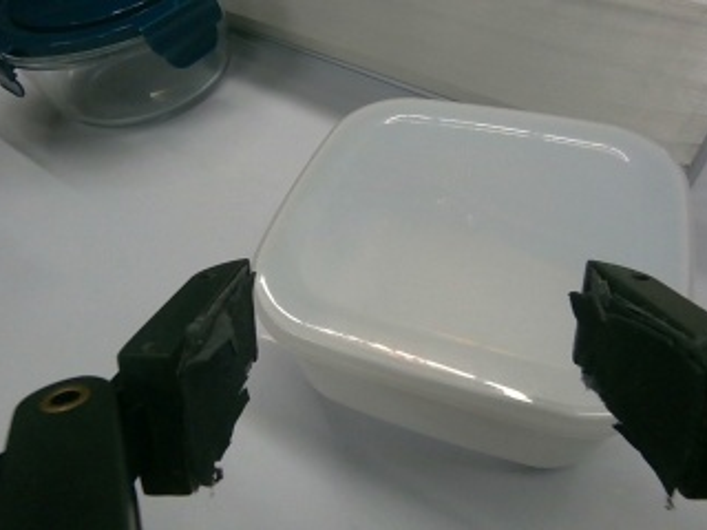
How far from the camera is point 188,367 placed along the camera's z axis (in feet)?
0.231

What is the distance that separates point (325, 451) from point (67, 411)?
0.424 feet

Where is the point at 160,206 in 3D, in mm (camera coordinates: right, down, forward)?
(-106, -32, 268)

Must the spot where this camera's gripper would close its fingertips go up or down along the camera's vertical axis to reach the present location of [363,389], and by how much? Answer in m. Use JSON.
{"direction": "down", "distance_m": 0.037}

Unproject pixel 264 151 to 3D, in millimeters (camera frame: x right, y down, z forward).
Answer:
(-52, -67, 286)

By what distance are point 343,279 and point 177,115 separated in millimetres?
229

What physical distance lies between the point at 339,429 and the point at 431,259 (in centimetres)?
8.2

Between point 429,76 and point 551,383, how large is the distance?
0.726 feet

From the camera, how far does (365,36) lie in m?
0.321

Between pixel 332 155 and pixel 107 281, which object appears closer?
pixel 332 155

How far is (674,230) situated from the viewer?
0.453ft

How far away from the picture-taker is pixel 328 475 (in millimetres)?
174

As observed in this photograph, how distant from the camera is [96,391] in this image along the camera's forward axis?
6.7cm

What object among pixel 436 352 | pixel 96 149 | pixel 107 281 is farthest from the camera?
pixel 96 149

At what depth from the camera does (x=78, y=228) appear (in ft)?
0.872

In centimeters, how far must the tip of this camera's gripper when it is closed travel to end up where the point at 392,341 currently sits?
2.2

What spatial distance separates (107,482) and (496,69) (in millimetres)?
289

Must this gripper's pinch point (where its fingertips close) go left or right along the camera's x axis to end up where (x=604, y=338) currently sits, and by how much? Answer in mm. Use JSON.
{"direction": "right", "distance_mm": 32}

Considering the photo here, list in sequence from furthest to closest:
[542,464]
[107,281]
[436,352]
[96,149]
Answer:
1. [96,149]
2. [107,281]
3. [542,464]
4. [436,352]

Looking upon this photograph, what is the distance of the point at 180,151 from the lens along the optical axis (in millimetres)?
295

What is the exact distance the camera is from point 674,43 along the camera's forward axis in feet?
0.891

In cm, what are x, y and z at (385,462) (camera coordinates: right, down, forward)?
(1.2, 7.2, 17.5)

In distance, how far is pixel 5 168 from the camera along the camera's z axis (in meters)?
0.304

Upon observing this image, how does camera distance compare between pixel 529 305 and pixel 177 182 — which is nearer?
pixel 529 305

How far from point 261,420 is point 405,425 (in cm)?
5.6

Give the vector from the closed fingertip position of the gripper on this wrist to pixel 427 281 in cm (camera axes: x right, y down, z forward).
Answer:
(0.8, -0.2, 2.7)
